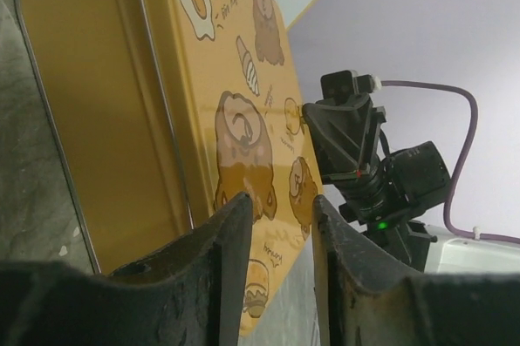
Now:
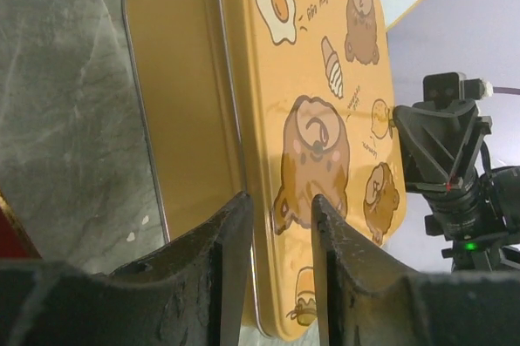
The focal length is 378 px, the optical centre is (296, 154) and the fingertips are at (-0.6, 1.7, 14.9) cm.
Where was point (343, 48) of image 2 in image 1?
[254, 48]
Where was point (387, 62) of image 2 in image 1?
[292, 63]
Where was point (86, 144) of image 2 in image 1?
[3, 153]
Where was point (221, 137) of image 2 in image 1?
[147, 138]
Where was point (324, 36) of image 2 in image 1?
[237, 35]
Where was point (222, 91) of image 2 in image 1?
[146, 90]
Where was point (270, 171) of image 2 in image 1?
[208, 165]
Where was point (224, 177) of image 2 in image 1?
[154, 179]
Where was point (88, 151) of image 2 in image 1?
[6, 161]
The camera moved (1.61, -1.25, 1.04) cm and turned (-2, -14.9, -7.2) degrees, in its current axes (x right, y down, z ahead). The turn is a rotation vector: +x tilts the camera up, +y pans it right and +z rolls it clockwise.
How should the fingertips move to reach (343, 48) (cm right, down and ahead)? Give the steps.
Same point in image 1: (254, 48)
Lens distortion: small
Without the rotation = (254, 48) rotated by (2, 14.9, 7.2) degrees = (368, 34)
Parallax in x = 368 - 343 = 25 px
Pixels from centre = 368 - 296 = 72 px
Depth = (focal length * move right - pixels from centre * move ahead) / parallax = (378 * 1.61 - 72 * 1.04) / 25 = (608.58 - 74.88) / 25 = 533.7 / 25 = 21.3 cm
Right of the camera = (x - centre x) * depth / focal length = (343 - 296) * 21.3 / 378 = 2.6 cm
Down from the camera = (y - centre y) * depth / focal length = (48 - 154) * 21.3 / 378 = -6.0 cm
From the fingertips = (right, down, depth) - fingertips = (2.6, -6.0, 21.3) - (-0.6, 1.7, 14.9) = (3.2, -7.7, 6.4) cm
Between the fingers? no
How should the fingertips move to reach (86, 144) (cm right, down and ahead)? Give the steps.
Same point in image 1: (3, 153)
Lens distortion: small
Without the rotation = (3, 153) rotated by (2, 14.9, 7.2) degrees = (139, 115)
Parallax in x = 139 - 86 = 53 px
Pixels from centre = 139 - 296 = -157 px
Depth = (focal length * move right - pixels from centre * move ahead) / parallax = (378 * 1.61 - (-157) * 1.04) / 53 = (608.58 - (-163.28)) / 53 = 771.86 / 53 = 14.6 cm
Right of the camera = (x - centre x) * depth / focal length = (86 - 296) * 14.6 / 378 = -8.1 cm
Down from the camera = (y - centre y) * depth / focal length = (144 - 154) * 14.6 / 378 = -0.4 cm
From the fingertips = (right, down, depth) - fingertips = (-8.1, -0.4, 14.6) - (-0.6, 1.7, 14.9) = (-7.5, -2.1, -0.3) cm
Between the fingers? no
